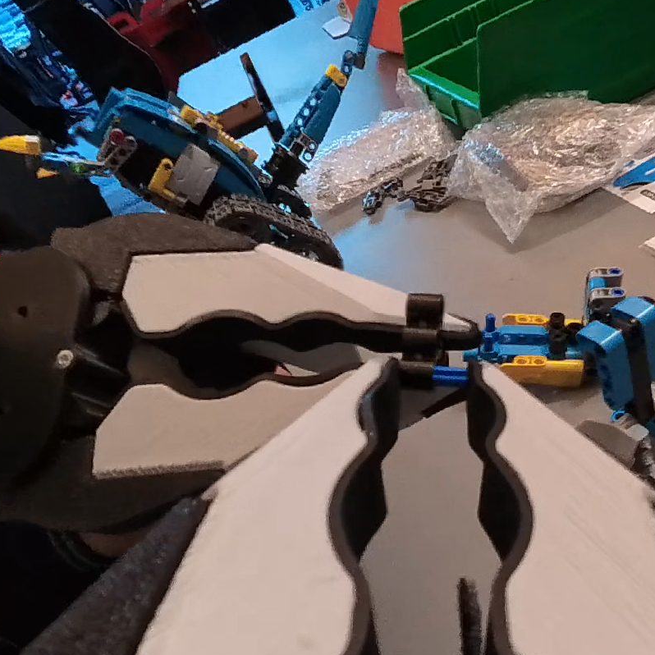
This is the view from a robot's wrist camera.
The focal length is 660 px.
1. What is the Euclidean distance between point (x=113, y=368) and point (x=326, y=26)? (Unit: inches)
56.4 in.
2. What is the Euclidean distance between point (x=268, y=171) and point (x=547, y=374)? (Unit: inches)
11.7 in.
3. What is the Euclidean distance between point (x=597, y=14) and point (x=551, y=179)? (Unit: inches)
6.6 in.
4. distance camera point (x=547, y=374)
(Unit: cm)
29.4 cm.
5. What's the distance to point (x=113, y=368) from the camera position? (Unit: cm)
20.5 cm.
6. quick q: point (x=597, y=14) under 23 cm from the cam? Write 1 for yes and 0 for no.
0
